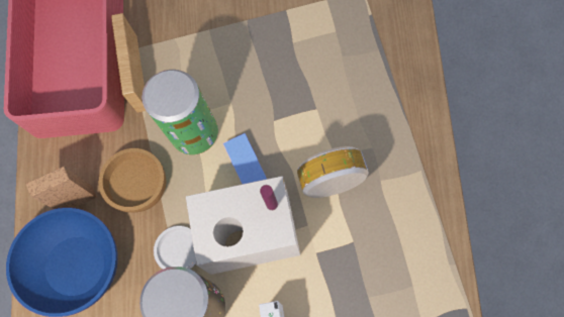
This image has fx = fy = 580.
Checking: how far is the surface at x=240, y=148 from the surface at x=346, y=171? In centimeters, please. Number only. 16.3
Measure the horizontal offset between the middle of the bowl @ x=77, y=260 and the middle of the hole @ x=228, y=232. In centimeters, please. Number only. 20.9
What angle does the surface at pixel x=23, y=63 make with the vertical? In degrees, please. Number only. 0
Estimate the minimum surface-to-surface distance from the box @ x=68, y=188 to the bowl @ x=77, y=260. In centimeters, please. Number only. 1.0
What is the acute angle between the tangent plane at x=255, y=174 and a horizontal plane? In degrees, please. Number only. 0
